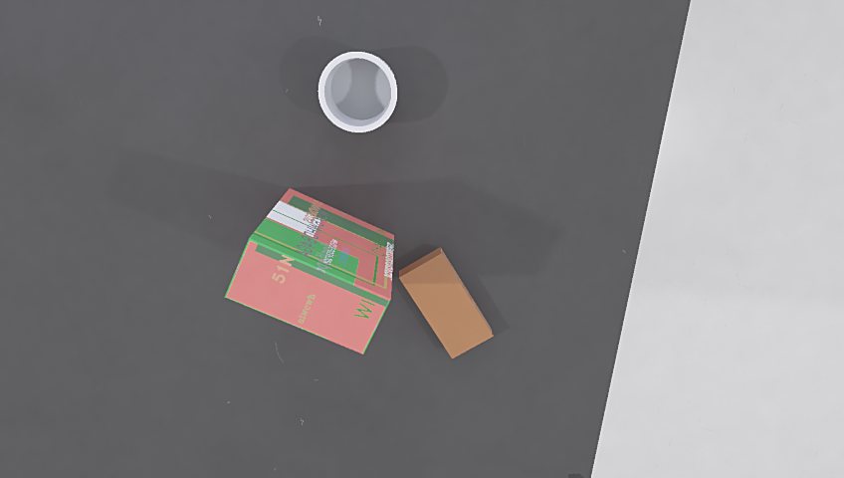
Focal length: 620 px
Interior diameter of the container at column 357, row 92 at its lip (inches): 1.4
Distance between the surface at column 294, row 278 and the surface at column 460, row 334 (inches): 5.8
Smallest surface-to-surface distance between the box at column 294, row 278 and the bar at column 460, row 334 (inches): 0.5
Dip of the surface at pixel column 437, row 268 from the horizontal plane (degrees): 0
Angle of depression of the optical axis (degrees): 73
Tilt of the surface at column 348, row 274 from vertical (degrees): 0
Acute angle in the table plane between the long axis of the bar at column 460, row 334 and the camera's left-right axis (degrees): 59
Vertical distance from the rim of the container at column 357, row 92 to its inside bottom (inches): 1.1
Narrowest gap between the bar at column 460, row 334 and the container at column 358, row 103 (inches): 3.5
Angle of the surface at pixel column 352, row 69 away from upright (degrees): 90
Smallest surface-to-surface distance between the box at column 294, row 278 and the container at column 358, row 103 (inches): 2.0
